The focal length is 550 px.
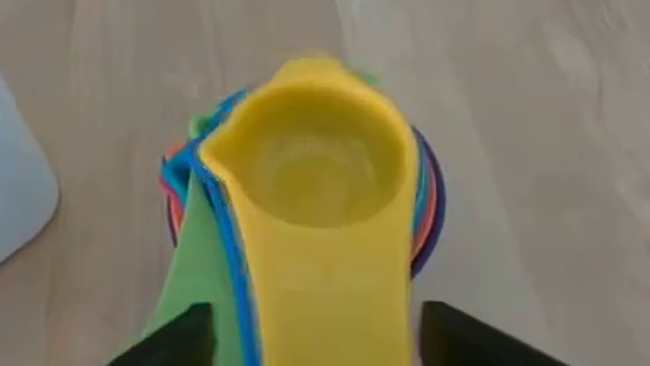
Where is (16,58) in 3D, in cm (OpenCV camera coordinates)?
(-16.3, -6.6, 27.8)

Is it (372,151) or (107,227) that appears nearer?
(372,151)

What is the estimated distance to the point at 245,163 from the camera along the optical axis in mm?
166

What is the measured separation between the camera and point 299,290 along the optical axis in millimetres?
139

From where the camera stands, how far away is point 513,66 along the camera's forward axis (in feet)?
0.903

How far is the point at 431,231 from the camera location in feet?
0.560

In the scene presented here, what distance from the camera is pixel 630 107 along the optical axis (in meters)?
0.262

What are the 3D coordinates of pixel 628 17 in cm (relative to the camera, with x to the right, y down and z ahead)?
(14.7, -8.0, 29.3)

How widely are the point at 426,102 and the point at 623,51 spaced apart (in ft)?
0.321

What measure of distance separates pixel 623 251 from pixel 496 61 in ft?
0.346

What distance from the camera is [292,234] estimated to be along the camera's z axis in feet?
0.478

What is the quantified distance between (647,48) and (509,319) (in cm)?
15.9

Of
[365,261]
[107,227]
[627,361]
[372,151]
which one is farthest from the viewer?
[107,227]

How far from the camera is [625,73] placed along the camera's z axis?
10.75 inches

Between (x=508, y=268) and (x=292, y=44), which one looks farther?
(x=292, y=44)

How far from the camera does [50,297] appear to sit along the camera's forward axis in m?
0.206

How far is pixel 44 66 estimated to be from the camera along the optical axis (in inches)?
10.80

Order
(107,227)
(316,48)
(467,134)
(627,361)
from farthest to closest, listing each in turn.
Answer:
(316,48) > (467,134) > (107,227) > (627,361)

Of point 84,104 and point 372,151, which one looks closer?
point 372,151

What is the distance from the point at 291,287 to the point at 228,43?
17.9 cm

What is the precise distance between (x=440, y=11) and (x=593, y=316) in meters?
0.167

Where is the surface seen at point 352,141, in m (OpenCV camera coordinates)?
(0.008, -0.013, 0.176)

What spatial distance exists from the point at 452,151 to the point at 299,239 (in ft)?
0.402
